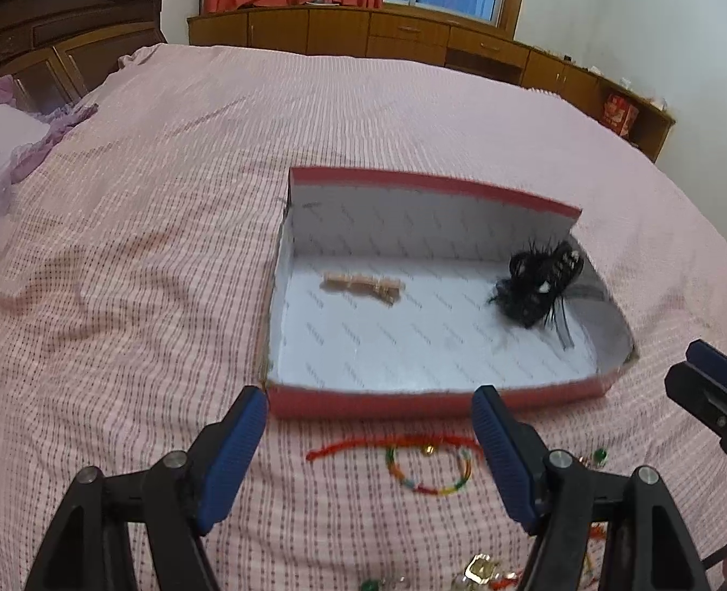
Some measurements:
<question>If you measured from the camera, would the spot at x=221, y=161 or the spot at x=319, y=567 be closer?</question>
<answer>spot at x=319, y=567</answer>
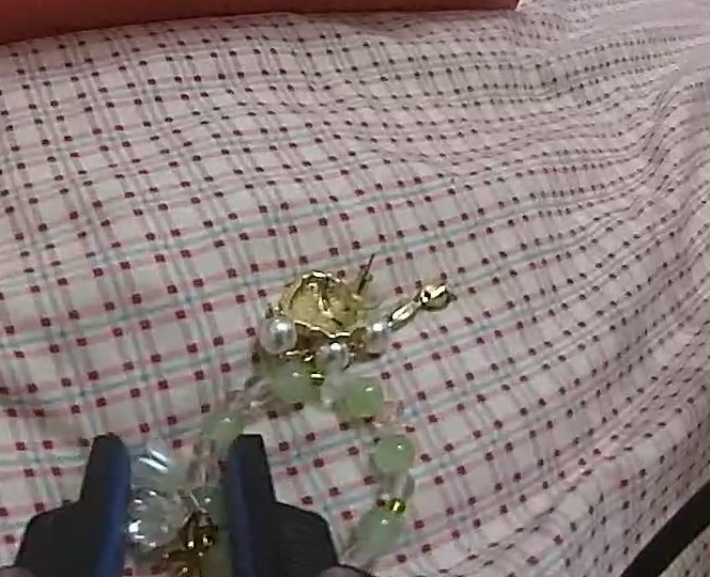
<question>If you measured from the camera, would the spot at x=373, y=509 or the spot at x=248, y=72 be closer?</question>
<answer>spot at x=373, y=509</answer>
